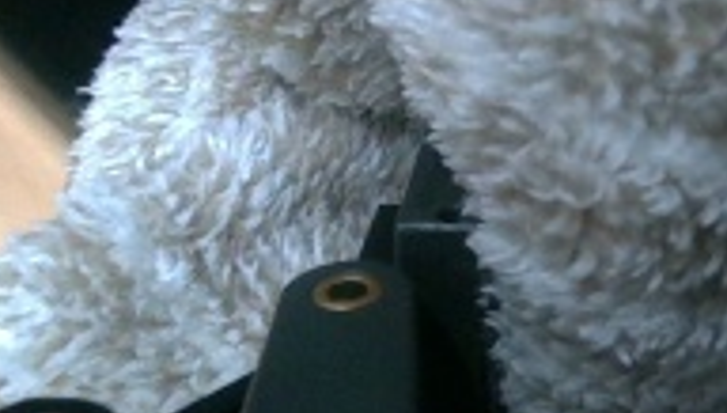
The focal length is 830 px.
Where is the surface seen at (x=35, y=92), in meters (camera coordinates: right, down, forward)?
(-0.050, -0.018, 0.139)

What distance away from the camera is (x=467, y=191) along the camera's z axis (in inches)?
2.97

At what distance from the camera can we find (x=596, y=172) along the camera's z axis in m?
0.066

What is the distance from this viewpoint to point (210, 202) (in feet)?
0.330

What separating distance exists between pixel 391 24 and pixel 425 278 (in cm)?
2.4

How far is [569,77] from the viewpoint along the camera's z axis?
67mm

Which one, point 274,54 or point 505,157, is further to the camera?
point 274,54

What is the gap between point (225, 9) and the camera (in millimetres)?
99

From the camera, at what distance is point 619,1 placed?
64 mm

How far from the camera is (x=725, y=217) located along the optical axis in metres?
0.064

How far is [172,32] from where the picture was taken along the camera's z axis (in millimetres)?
105

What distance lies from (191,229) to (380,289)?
0.034m

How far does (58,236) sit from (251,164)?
23mm

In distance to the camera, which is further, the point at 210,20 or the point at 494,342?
the point at 210,20

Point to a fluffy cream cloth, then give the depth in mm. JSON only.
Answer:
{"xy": [638, 111], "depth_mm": 65}

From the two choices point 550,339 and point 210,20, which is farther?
point 210,20

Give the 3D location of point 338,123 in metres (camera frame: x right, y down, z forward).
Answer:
(-0.003, -0.010, 0.099)

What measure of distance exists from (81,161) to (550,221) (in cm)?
6.2
